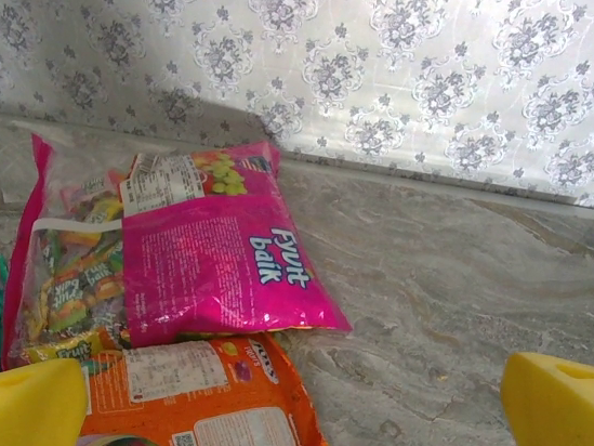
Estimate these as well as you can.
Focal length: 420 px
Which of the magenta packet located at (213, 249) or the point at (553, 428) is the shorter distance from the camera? the point at (553, 428)
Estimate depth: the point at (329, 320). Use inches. 12.9 inches
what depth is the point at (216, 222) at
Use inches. 13.0 inches
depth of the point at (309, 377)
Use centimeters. 31.6 centimeters
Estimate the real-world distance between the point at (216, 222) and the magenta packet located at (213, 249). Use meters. 0.025 meters
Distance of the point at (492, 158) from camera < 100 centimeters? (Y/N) Y
